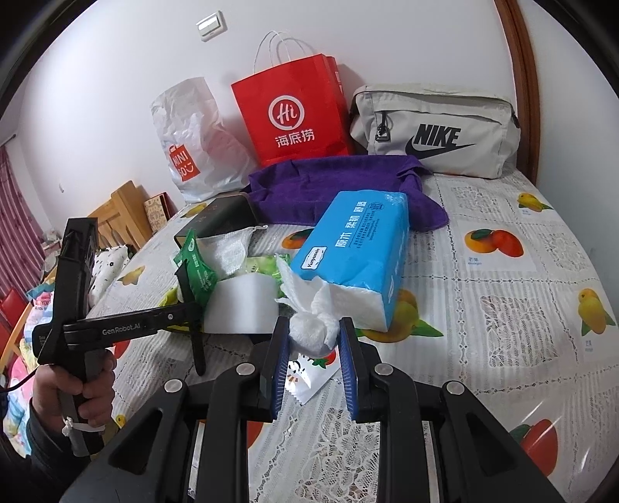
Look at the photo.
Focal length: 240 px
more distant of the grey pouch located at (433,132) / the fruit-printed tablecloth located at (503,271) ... The grey pouch
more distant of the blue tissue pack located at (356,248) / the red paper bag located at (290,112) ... The red paper bag
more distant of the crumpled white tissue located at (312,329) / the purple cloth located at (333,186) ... The purple cloth
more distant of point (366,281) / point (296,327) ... Point (366,281)
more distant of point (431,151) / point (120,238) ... Point (120,238)
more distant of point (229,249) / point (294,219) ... Point (294,219)
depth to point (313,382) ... 6.8 in
